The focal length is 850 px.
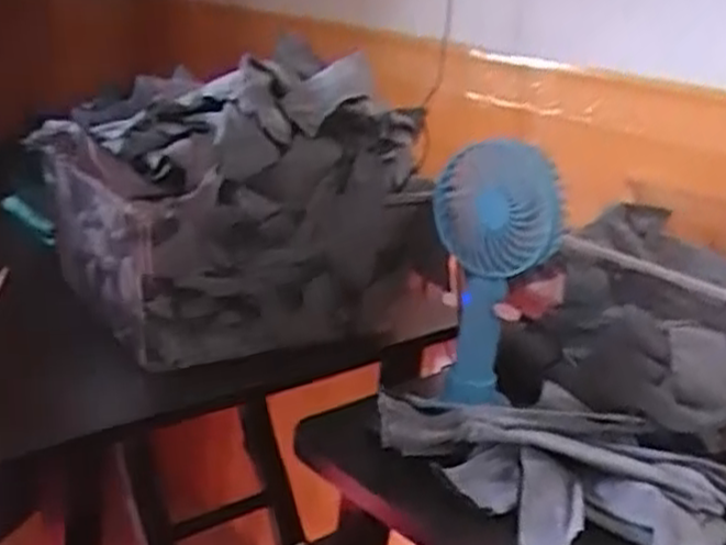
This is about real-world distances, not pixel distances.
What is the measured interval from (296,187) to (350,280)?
11.2 centimetres

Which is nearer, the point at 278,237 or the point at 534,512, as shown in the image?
the point at 534,512

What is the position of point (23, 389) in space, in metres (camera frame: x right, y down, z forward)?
(-0.341, 0.118, 0.861)

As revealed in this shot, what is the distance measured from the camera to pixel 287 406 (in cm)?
79.1

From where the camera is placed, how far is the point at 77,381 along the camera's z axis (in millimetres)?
832

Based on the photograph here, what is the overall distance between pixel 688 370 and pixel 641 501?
12.9 centimetres

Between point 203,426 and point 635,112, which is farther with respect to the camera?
point 203,426

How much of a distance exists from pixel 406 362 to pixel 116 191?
0.32m

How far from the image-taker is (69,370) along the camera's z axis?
0.83 m

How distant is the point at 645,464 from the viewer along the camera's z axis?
0.59 m

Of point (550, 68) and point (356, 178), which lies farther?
point (550, 68)

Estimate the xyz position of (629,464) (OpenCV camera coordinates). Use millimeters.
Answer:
(185, 133, 588)

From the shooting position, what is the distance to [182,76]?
81.3cm

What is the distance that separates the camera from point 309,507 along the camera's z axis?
86.4 centimetres

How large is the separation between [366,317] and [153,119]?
0.872ft

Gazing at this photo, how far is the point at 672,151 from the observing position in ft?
3.10

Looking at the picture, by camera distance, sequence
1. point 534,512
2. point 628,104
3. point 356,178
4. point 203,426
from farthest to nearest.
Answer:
point 203,426
point 628,104
point 356,178
point 534,512

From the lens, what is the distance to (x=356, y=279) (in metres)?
0.76

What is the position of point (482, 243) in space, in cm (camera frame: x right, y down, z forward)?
(9.5, -2.3, 67.6)

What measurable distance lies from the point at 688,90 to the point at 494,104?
23.1cm

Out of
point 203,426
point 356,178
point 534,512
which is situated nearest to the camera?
point 534,512

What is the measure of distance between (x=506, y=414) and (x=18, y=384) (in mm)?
513

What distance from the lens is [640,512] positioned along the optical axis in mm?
550
